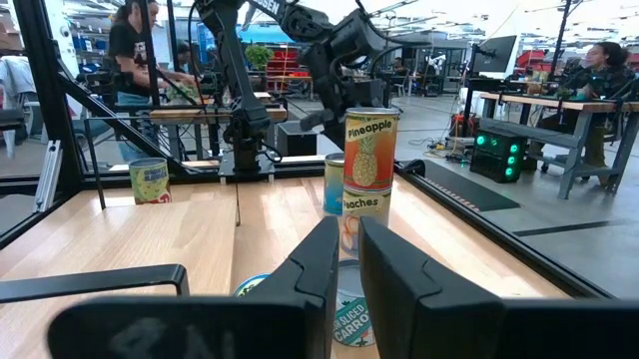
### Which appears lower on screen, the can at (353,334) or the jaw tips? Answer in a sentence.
In the image, the can at (353,334) appears lower than the jaw tips.

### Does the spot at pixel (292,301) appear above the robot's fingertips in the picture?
No.

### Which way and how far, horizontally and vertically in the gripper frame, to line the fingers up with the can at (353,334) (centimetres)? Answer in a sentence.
To line the gripper up with the can at (353,334) in its own frame, it should move 2.0 centimetres to the right and 17.9 centimetres down.

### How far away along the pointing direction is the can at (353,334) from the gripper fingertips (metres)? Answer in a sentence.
The axial distance from the jaws to the can at (353,334) is 0.128 metres.

